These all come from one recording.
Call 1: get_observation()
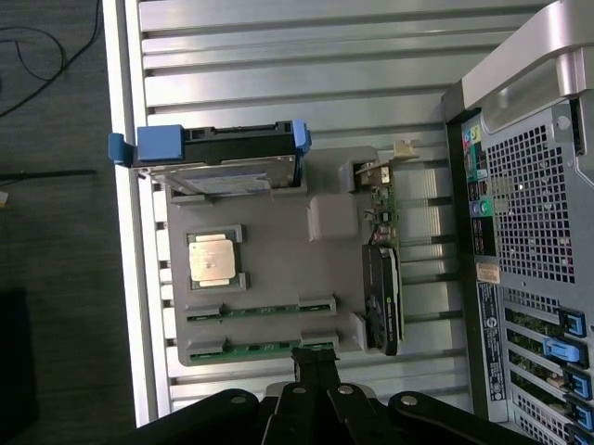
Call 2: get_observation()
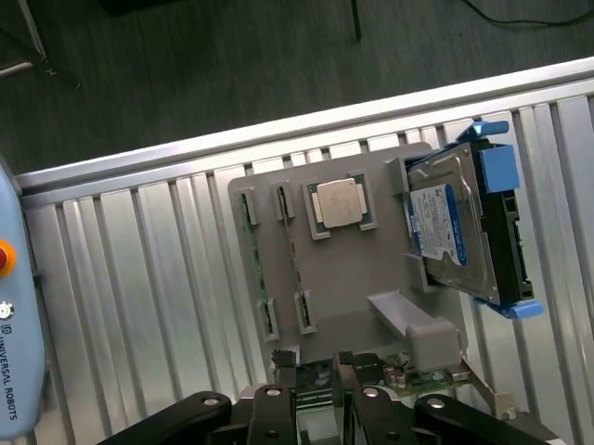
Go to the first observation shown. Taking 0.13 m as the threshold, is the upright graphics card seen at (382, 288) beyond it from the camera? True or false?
true

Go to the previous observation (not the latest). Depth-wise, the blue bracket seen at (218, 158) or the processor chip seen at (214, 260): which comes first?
the blue bracket

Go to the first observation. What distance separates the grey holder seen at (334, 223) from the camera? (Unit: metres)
0.23 m

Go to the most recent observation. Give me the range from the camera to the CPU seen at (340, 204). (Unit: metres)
0.35 m

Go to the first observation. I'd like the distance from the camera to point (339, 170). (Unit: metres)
0.37 m

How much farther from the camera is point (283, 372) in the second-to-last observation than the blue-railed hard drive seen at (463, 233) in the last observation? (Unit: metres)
0.13 m

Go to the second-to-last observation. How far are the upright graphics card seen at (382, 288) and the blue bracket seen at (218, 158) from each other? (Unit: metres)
0.17 m

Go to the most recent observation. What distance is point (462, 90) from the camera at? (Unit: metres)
0.37 m

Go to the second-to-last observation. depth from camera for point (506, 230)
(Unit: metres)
0.31 m

